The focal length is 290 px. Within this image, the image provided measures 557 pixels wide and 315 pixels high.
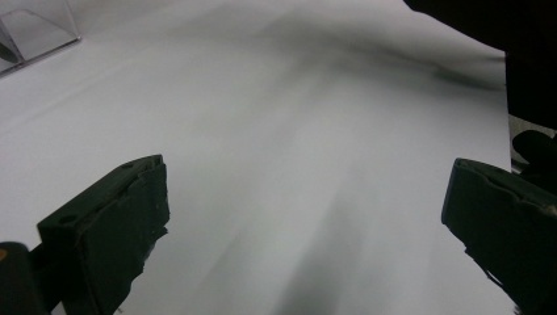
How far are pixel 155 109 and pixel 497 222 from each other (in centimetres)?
17.5

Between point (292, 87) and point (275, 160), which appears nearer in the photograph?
point (275, 160)

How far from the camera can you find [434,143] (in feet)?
0.673

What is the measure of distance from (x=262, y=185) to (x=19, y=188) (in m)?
0.114

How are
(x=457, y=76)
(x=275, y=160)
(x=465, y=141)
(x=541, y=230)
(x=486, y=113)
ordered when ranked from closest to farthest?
(x=541, y=230), (x=275, y=160), (x=465, y=141), (x=486, y=113), (x=457, y=76)

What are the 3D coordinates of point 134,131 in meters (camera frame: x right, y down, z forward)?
(-0.083, -0.015, 0.163)

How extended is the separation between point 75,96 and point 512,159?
1.024 ft

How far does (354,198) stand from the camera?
162 millimetres

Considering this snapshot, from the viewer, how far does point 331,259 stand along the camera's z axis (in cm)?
13.8

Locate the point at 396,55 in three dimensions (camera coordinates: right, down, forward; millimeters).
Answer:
(114, -99, 275)

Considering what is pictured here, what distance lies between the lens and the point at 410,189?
17.5 centimetres

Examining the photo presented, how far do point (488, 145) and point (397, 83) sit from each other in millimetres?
84

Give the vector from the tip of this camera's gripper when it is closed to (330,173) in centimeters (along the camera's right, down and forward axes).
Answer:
(2.1, 0.2, 5.7)

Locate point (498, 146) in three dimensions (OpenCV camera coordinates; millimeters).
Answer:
(169, -9, 217)

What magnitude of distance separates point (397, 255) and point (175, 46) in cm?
20.9

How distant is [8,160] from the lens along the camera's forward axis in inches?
5.47

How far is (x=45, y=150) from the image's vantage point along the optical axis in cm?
14.6

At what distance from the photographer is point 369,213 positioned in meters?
0.158

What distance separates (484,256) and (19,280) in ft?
0.334

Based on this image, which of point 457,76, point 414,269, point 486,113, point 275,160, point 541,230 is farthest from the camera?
point 457,76

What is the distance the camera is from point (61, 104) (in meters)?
0.166

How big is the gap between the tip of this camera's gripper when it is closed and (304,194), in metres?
0.046

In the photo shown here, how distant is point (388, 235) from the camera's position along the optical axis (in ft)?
0.497

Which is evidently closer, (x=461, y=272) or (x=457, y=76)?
(x=461, y=272)

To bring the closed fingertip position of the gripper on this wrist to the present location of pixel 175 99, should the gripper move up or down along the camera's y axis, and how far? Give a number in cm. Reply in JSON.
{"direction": "up", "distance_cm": 4.6}

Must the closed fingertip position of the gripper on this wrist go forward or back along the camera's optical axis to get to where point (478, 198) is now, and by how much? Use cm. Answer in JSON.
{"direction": "back", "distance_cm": 3.6}

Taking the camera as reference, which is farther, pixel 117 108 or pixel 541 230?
pixel 117 108
